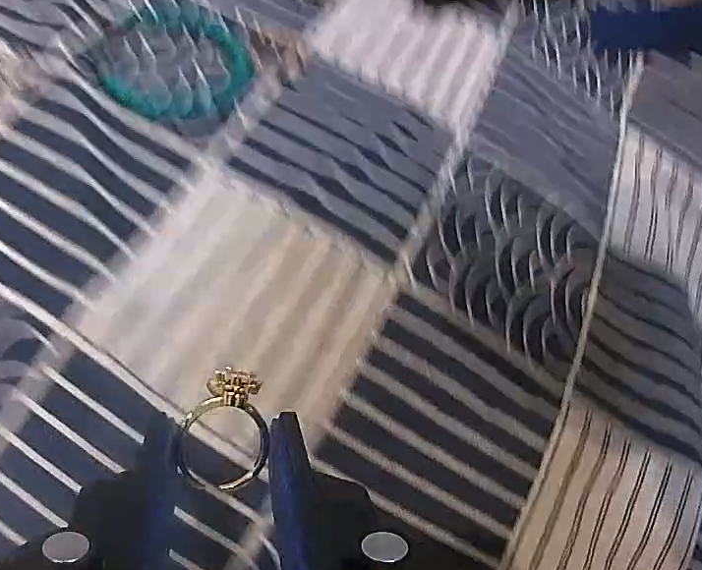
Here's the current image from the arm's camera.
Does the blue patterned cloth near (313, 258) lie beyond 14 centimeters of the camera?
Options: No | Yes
Yes
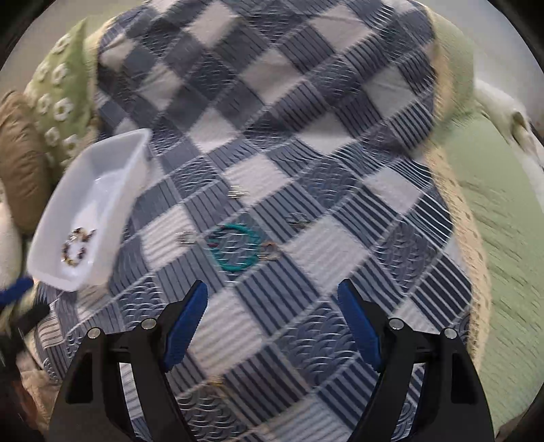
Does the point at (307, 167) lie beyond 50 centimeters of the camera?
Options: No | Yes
No
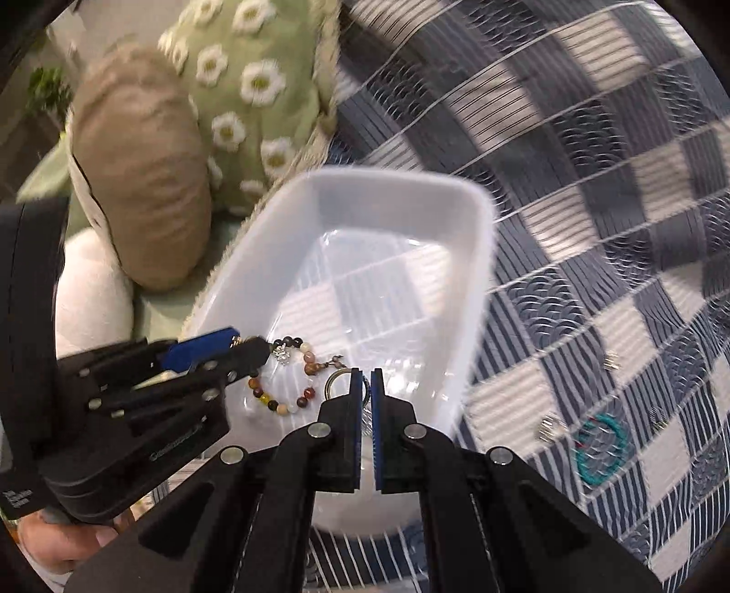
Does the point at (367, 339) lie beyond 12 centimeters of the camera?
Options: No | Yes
Yes
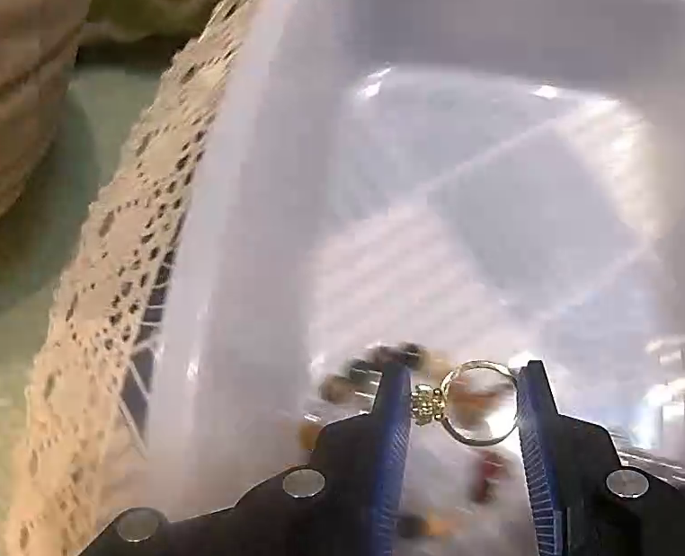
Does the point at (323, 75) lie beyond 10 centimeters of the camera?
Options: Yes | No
Yes
